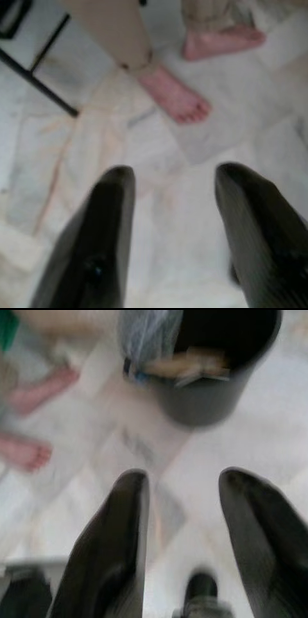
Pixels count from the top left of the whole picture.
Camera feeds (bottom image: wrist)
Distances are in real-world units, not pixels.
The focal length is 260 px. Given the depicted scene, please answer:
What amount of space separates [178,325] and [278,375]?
1.001 feet

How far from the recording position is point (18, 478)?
784 mm

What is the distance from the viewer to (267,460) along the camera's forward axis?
2.079ft

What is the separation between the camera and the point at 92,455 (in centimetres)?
74.5

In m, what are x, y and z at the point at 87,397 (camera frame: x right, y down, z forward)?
(-0.207, -0.208, 0.805)

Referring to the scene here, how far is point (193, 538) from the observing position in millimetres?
628

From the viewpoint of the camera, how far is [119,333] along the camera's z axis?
0.467 m

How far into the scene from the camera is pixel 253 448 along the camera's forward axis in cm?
64.7

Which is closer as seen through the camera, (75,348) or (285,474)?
(285,474)

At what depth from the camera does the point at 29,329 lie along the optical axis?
2.917ft

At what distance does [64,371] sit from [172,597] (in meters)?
0.719

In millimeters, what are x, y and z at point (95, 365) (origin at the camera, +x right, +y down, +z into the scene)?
(-187, -315, 820)

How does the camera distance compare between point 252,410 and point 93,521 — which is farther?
point 252,410

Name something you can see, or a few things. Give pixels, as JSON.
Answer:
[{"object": "bin", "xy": [205, 406]}, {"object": "cardboard", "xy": [188, 362]}]

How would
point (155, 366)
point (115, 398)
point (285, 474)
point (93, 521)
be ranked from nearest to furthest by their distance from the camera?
point (93, 521)
point (155, 366)
point (285, 474)
point (115, 398)

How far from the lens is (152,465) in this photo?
0.694m

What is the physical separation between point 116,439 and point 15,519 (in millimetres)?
372

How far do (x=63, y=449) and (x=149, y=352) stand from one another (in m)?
0.420
